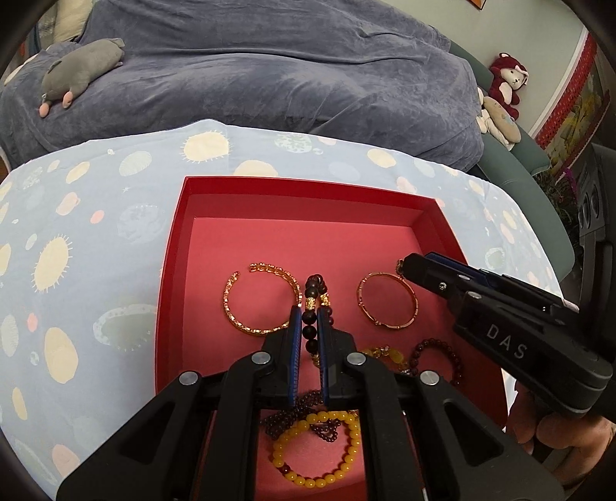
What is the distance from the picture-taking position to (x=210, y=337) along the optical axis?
14.8 cm

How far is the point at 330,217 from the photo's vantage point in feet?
0.748

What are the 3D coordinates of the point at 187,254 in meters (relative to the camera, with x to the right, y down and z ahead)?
(-0.098, 0.003, 0.173)

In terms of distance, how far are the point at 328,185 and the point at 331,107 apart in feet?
2.016

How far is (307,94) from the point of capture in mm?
618

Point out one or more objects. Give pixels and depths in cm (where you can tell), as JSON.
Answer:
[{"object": "red box", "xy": [439, 216], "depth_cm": 21.8}, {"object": "dark bead bracelet", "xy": [313, 308]}]

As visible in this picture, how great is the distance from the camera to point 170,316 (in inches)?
4.83

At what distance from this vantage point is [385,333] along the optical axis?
0.183 metres

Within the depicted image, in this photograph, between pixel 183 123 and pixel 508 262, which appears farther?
pixel 183 123

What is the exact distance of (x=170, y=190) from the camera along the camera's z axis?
0.210 meters

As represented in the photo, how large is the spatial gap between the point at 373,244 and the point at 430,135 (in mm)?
845

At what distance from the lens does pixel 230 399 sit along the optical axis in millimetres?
54

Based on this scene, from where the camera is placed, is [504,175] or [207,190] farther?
[504,175]

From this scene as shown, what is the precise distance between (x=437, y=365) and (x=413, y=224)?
15.7 centimetres

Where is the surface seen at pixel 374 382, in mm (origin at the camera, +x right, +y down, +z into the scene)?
(20, 40, 61)

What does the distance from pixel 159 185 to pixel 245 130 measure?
0.148m

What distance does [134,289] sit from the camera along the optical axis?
14.9 cm

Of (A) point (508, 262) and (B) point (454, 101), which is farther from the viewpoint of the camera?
(B) point (454, 101)
